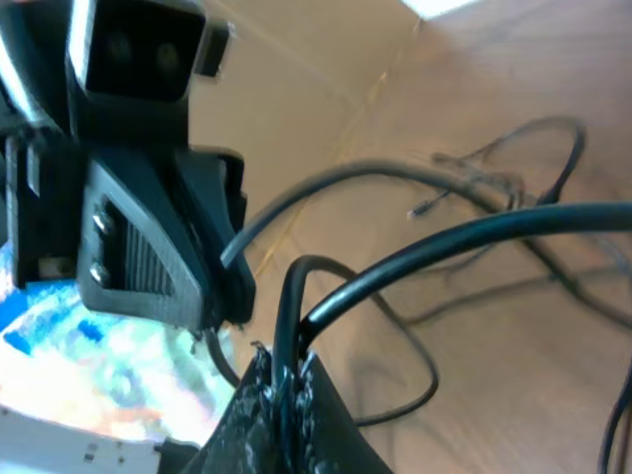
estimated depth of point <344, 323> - 23.1 in.
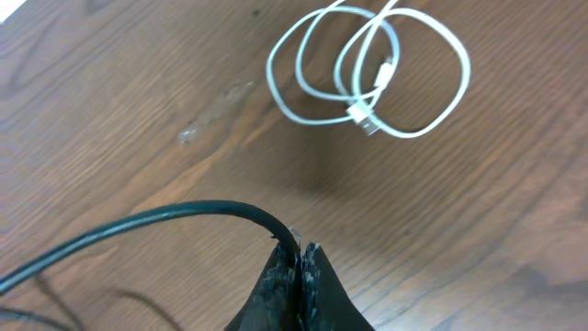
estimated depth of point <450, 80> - 8.3 in.
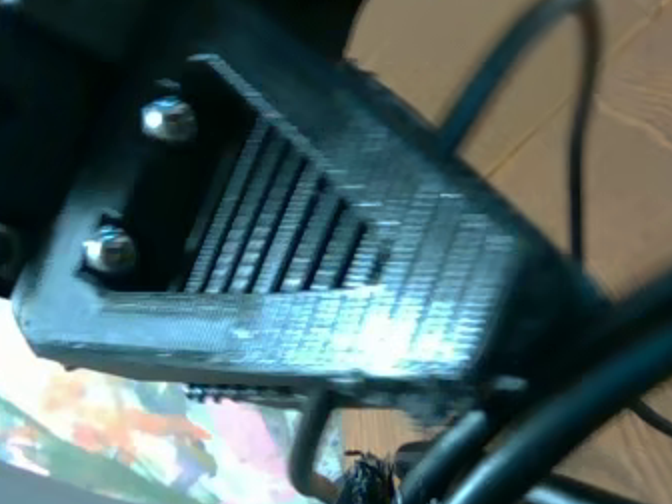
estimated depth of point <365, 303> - 2.7 in.
